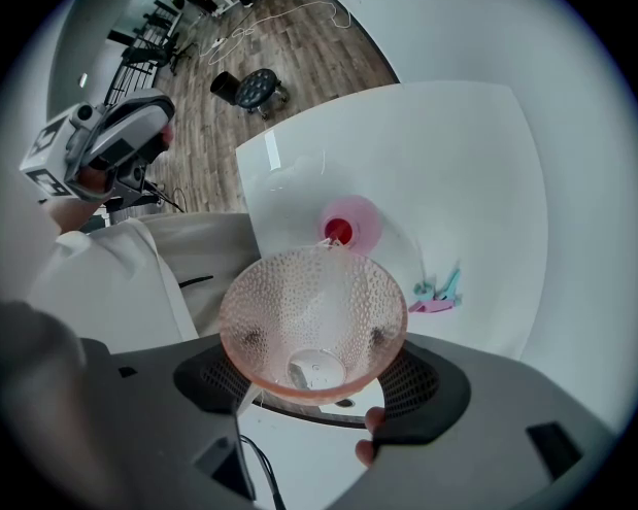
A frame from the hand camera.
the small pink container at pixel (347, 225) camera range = 11.0 cm
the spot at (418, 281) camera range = 23.7 cm
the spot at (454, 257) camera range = 21.1 cm
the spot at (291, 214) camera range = 27.5 cm
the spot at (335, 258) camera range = 8.9 cm
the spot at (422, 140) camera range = 18.5 cm
